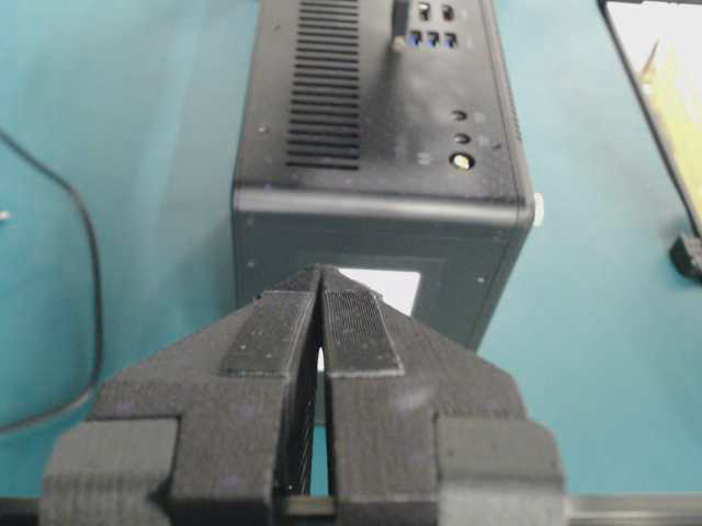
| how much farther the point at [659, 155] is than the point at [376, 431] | 53.8 centimetres |
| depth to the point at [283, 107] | 30.0 centimetres |
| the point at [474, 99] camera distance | 31.4 centimetres |
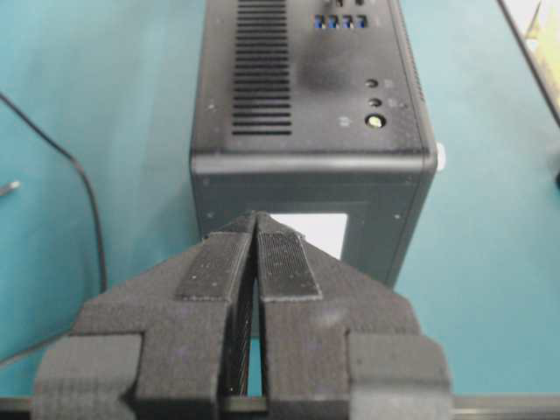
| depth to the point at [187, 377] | 7.6 centimetres |
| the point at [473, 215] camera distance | 49.6 centimetres |
